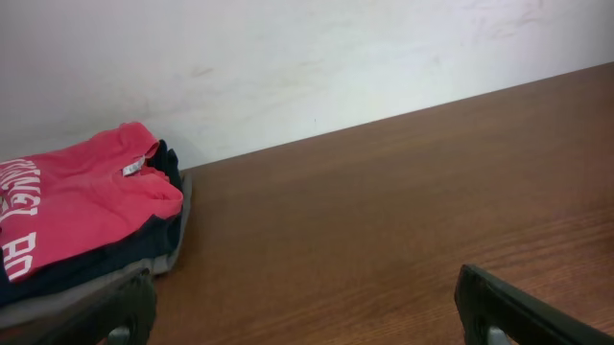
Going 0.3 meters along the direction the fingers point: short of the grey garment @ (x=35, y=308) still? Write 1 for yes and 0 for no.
0
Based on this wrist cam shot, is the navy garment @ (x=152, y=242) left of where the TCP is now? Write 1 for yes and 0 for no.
1
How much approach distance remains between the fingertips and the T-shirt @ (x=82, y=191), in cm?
The T-shirt @ (x=82, y=191) is 24.1 centimeters ahead.
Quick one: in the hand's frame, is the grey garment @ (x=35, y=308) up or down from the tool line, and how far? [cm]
Move 20.2 centimeters down.
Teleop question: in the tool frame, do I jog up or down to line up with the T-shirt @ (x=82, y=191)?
In the gripper frame, the vertical direction toward the T-shirt @ (x=82, y=191) is down.
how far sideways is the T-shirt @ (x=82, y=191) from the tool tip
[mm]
Close to 262 millimeters to the left.
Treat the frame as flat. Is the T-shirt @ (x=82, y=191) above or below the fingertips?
The T-shirt @ (x=82, y=191) appears above the fingertips in the frame.
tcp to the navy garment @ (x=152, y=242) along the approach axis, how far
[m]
0.209 meters forward.
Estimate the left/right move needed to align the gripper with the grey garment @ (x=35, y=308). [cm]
Should be 29.1 centimeters to the left.
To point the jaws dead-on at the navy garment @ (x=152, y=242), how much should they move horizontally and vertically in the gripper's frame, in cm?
It's 17.6 centimeters to the left and 15.3 centimeters down in the gripper's frame.
